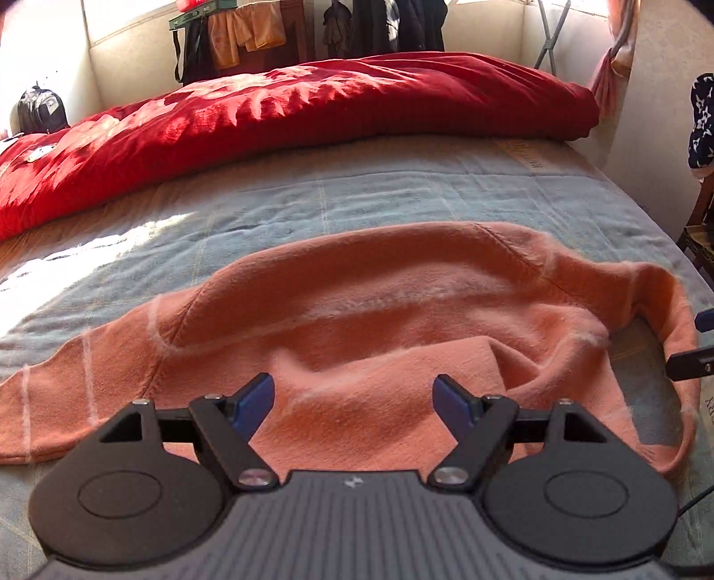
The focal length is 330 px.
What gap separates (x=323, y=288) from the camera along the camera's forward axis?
0.276 m

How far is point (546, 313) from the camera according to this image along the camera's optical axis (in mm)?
259

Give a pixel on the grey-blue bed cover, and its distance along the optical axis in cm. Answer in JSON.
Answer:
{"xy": [312, 196], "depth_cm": 43.5}

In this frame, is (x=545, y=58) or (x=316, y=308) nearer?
(x=316, y=308)

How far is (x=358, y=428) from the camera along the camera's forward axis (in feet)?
0.642

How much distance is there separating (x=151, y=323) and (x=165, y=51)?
2227 mm

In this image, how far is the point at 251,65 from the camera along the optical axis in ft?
4.104

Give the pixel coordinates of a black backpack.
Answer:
[43,111]

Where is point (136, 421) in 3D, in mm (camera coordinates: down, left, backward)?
(35, 63, -77)

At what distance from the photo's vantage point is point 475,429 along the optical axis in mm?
78

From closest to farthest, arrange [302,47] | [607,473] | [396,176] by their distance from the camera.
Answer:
[607,473] → [396,176] → [302,47]

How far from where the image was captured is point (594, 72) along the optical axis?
1.119m

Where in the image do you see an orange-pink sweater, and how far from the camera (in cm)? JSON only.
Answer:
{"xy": [379, 312], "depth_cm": 26.5}

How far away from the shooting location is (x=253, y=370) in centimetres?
24.5

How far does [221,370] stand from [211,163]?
42.8 cm

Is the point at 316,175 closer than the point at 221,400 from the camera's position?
No

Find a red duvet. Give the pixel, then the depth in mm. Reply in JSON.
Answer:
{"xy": [289, 116], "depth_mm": 489}

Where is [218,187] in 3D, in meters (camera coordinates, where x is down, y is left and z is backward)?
(-0.184, 0.217, -0.484)

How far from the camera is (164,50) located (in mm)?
1400

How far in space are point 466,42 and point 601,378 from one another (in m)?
2.446

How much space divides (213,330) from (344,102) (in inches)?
17.54

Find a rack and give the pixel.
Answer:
(550,43)
